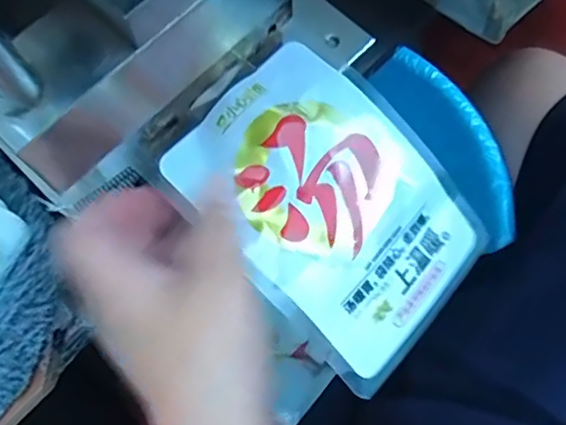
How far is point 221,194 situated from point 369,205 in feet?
0.258

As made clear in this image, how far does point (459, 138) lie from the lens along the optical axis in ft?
1.785

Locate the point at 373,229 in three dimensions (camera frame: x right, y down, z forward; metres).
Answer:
(0.048, 0.009, 0.325)

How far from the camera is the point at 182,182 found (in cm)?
32.2

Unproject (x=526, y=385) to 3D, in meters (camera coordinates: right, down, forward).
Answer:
(0.132, 0.094, 0.331)

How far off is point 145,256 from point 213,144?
7.1 cm

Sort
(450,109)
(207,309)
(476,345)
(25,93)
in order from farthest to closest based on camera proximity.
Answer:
1. (450,109)
2. (476,345)
3. (207,309)
4. (25,93)

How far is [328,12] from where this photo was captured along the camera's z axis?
40.9cm

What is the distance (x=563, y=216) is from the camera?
1.614 ft

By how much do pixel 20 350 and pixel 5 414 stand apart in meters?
0.034

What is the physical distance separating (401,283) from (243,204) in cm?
9.4

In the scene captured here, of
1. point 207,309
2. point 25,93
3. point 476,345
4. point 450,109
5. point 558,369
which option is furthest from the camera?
point 450,109

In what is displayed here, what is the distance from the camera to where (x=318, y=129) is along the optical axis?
1.072ft

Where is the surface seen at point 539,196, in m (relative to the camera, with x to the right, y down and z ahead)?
(0.220, -0.014, 0.522)

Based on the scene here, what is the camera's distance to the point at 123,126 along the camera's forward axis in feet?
1.095

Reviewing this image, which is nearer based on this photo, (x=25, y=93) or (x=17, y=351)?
(x=25, y=93)

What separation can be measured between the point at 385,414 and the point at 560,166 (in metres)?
0.280

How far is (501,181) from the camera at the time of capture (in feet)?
1.755

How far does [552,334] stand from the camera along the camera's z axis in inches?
14.43

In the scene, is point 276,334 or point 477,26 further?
point 477,26

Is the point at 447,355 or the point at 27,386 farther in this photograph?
the point at 447,355

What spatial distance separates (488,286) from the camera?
1.470 feet

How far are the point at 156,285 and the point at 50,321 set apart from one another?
0.327 feet
